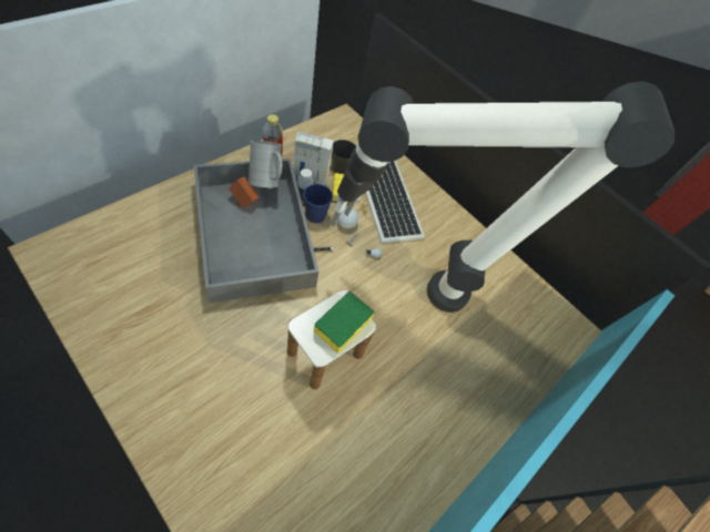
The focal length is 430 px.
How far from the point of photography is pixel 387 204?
1253 millimetres

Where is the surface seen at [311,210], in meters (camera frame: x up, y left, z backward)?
(0.149, 0.117, -1.139)

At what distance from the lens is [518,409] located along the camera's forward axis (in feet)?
3.282

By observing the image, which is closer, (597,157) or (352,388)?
(597,157)

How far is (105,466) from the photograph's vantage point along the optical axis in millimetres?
1339

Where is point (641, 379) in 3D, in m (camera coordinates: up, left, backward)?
(-0.479, -1.209, -1.803)

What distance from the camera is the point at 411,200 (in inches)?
51.18

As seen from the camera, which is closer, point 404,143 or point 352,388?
point 404,143

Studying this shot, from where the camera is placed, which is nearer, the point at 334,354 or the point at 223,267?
the point at 334,354

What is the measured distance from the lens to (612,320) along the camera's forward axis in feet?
3.913

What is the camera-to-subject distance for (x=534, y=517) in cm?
129.7

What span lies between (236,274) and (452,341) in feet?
1.848

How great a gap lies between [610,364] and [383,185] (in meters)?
0.754

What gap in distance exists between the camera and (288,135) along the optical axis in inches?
53.75

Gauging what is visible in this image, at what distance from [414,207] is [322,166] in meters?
0.308

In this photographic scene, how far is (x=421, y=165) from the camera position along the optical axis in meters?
1.467

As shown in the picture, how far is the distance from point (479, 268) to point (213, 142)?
1.029 metres
